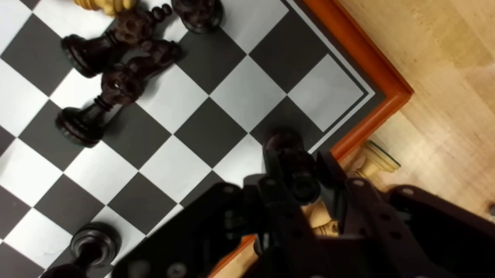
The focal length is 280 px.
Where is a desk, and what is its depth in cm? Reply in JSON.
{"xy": [436, 127], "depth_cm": 23.7}
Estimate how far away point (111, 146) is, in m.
0.215
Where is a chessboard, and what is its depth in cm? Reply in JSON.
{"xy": [361, 46], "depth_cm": 20.2}
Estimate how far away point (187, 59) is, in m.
0.199
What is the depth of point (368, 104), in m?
0.210
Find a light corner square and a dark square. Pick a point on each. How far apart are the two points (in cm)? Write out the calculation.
Light corner square: pixel (326, 92), depth ~ 20.7 cm
Dark square: pixel (296, 115), depth ~ 21.1 cm
Difference in the image plane ~ 2.7 cm
Depth difference = 21.1 - 20.7 = 0.4 cm
Total distance = sqrt(difference in the image plane**2 + depth difference**2) = sqrt(2.7**2 + 0.4**2) = 2.7 cm
